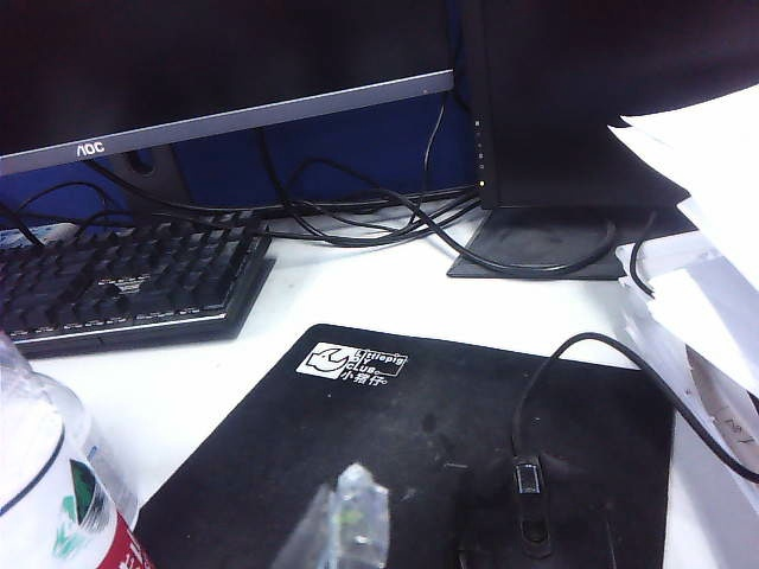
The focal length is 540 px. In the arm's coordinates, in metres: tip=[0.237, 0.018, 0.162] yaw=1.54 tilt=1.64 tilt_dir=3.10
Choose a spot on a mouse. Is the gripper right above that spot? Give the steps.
Mouse: pixel (535, 522)
Spot straight below the gripper: below the image
Gap right in the image ≈ 0.046 m
Gap up in the image ≈ 0.074 m
Image right, in the arm's axes = (cos(yaw), sin(yaw)) = (cos(1.54), sin(1.54)) = (0.031, 1.000)
Image up, in the arm's axes = (-sin(yaw), cos(yaw)) = (-1.000, 0.031)
Move = gap right × image right + gap up × image up = 0.046 × (0.031, 1.000) + 0.074 × (-1.000, 0.031) = (-0.073, 0.048) m
New position = tip + move = (0.237, 0.018) + (-0.073, 0.048) = (0.164, 0.066) m
Distance to move = √((-0.073)² + 0.048²) = 0.087 m
Lined up (within 0.02 m)? 0.087 ≥ 0.02, so no
